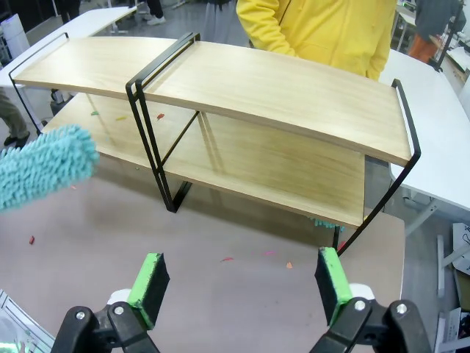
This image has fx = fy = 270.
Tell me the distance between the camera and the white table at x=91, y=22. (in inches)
About 58.0 inches
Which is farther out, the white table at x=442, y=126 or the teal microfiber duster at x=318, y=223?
The white table
